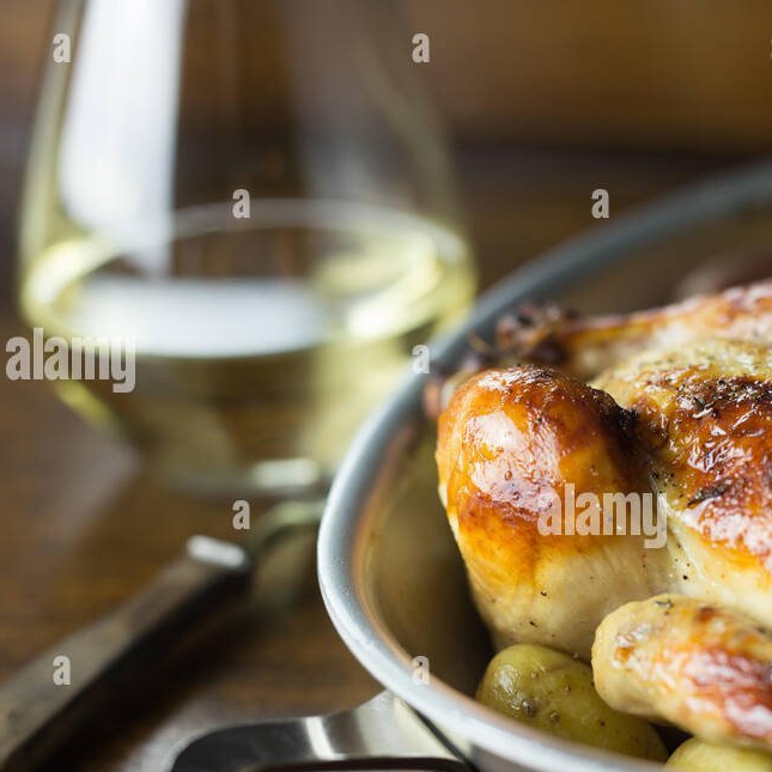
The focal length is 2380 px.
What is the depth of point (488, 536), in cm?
44.8
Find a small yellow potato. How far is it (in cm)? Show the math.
Position in the image: (561, 700)
Edges: (488, 663), (666, 754)
Size in pixels = √((666 - 488)² + (754 - 663)²) = 200 px
Real size ≈ 3.8 cm
Depth = focal length · real size / size in pixels = 2380 · 3.8 / 200 = 45.2 cm
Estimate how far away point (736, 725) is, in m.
0.409
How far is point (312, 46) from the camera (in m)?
0.607
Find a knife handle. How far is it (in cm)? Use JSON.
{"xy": [87, 678], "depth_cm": 52.2}
